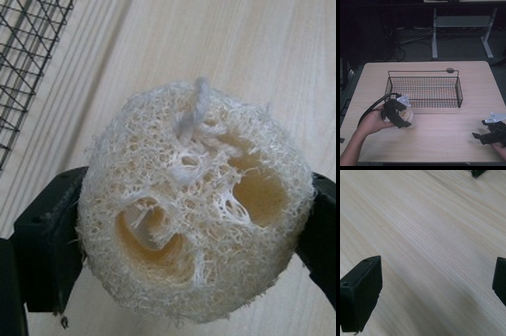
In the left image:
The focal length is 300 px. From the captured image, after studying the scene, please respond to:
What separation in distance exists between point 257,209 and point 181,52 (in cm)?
15.5

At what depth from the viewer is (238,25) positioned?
0.697 ft

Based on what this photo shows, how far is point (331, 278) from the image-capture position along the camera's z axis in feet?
0.25

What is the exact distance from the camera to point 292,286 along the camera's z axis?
0.18 metres

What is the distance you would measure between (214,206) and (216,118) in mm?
21

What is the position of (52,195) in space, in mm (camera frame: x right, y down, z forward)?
(-30, 7, 77)

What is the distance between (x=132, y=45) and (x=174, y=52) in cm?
2.9

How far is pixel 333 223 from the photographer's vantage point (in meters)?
0.07

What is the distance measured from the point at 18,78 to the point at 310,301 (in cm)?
23.0

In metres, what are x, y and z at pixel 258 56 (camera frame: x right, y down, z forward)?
(0.062, -0.076, 0.209)

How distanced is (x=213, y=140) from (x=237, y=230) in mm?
22

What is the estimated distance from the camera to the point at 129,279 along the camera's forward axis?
0.07 meters

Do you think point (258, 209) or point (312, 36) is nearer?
point (258, 209)

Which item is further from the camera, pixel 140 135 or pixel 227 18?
pixel 227 18

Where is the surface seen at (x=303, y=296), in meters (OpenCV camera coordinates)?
(0.081, 0.077, 0.184)

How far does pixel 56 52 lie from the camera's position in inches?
7.91

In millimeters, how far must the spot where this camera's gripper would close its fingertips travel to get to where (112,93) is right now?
111

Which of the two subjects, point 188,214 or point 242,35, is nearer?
point 188,214

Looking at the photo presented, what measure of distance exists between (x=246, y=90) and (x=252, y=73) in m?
0.01

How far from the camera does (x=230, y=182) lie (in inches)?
2.95

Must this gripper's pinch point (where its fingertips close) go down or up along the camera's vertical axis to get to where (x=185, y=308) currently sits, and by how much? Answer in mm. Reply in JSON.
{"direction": "down", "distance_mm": 27}

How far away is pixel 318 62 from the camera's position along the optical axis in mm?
211

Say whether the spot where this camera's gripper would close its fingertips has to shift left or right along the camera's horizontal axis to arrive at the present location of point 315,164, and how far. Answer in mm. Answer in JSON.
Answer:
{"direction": "right", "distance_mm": 88}

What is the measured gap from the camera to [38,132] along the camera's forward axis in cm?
19.1

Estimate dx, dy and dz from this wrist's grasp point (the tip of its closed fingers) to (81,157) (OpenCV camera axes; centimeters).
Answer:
(-6.1, -1.4, 7.6)
